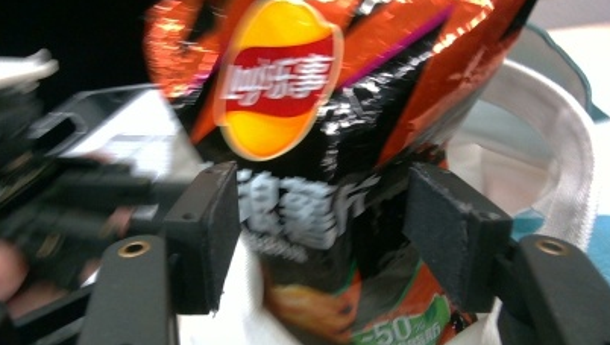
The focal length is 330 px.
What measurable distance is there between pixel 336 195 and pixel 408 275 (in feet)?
0.157

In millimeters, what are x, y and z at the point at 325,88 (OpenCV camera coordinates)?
(7, -30, 121)

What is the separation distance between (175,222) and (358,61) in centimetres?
8.3

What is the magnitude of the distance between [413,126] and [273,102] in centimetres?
5.4

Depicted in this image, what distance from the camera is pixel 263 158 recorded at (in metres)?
0.132

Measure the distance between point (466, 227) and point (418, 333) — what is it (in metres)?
0.090

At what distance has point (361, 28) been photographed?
116mm

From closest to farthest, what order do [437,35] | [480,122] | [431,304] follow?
[437,35], [431,304], [480,122]

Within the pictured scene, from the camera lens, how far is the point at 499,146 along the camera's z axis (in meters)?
0.209

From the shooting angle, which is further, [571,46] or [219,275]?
[571,46]

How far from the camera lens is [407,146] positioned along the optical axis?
0.102 metres

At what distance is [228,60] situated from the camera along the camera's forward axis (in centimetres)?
13.7

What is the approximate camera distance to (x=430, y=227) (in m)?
0.092

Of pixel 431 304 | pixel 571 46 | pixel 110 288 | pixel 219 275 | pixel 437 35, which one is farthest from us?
pixel 571 46

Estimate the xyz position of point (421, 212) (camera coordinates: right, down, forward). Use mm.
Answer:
(34, 12, 96)

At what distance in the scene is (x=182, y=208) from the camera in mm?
75

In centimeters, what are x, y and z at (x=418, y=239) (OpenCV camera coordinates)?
(3.4, 2.0, 9.9)

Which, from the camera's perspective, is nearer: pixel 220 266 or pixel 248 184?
pixel 220 266

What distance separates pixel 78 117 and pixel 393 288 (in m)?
0.530

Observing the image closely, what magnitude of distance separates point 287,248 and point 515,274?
8.9 centimetres

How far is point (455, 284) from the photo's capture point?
8.0 centimetres

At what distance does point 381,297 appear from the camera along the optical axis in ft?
0.470
